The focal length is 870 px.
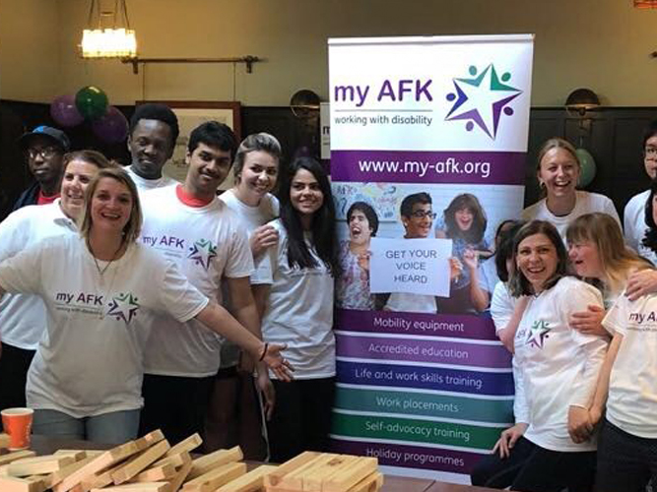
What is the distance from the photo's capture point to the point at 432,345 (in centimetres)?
336

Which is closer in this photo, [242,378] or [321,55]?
[242,378]

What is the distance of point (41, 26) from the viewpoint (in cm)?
965

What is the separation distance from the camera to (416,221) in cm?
336

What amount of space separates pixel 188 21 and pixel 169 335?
22.9ft

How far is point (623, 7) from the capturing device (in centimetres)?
806

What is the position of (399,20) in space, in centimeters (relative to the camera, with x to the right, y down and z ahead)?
(71, -225, 865)

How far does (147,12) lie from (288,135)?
2.15 metres

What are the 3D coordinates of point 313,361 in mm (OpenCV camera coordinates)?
(-56, 448, 3386)

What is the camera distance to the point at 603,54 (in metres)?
8.17

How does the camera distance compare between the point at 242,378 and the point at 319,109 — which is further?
the point at 319,109

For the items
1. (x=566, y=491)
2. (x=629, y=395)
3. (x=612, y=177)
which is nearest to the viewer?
(x=629, y=395)

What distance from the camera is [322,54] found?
8989 mm

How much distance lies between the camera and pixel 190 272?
123 inches

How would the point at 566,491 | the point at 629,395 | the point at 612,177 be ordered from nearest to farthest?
the point at 629,395 → the point at 566,491 → the point at 612,177

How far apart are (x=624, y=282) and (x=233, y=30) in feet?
23.7

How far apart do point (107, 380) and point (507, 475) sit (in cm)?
134

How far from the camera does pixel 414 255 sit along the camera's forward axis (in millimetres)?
3350

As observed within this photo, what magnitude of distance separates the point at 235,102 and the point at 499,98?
249 inches

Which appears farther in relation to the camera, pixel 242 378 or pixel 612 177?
pixel 612 177

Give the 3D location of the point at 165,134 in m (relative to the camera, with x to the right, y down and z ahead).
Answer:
(-0.63, -0.44, 3.46)

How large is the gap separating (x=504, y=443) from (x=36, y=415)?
154 centimetres

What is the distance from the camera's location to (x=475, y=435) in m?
3.29
